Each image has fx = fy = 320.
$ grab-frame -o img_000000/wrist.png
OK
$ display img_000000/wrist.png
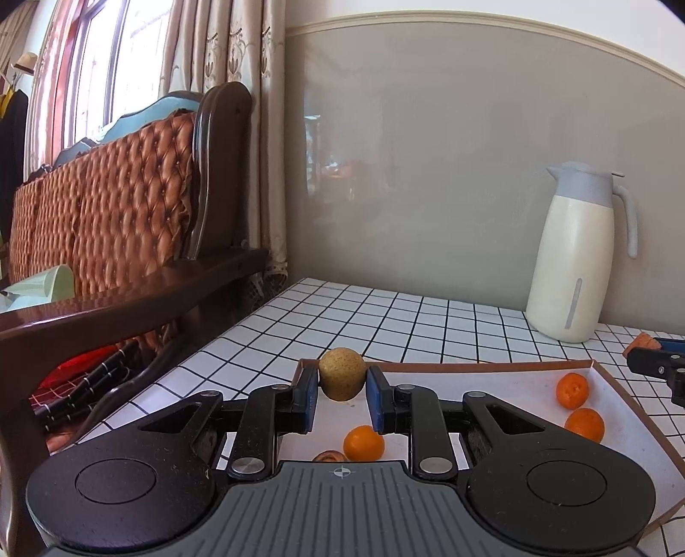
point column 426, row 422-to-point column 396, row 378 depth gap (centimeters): 21
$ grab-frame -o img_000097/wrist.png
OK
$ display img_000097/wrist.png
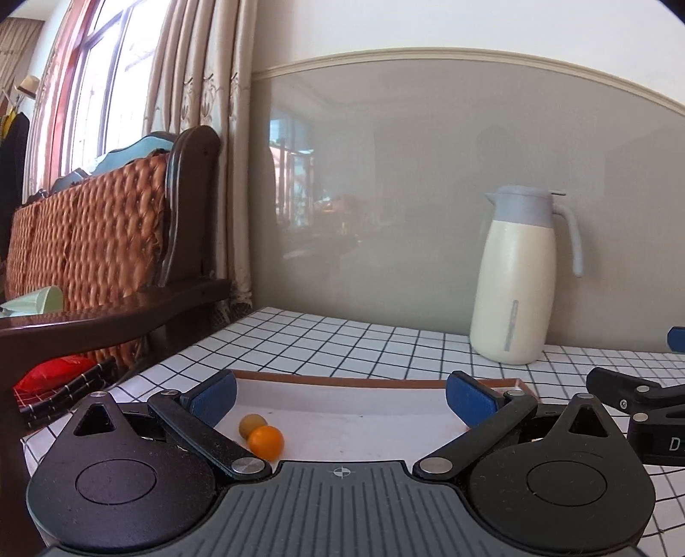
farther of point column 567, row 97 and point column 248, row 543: point column 567, row 97
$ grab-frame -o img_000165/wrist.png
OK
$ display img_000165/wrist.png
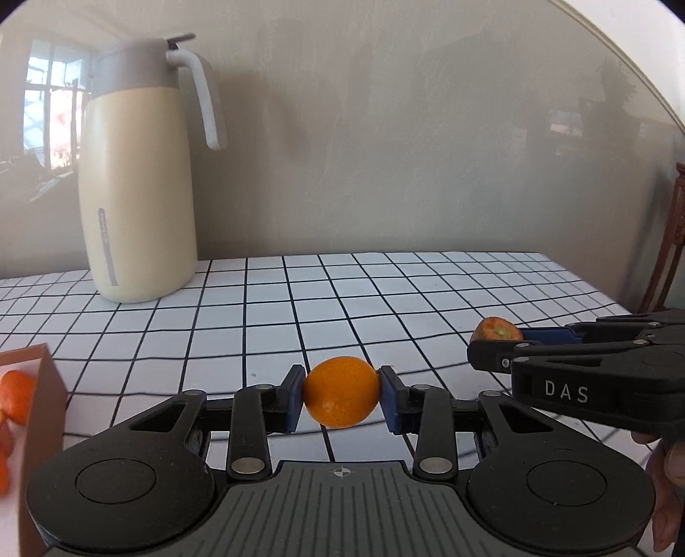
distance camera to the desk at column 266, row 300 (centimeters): 31
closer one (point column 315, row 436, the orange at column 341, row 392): orange at column 341, row 392
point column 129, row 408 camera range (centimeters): 17
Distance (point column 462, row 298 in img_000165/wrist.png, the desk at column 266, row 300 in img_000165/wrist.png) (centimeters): 21
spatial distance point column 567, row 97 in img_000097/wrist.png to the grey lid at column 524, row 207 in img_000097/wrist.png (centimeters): 31
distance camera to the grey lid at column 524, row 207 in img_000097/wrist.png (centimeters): 40
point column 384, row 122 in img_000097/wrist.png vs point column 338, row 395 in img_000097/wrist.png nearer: point column 338, row 395 in img_000097/wrist.png
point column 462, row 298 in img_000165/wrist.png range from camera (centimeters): 34
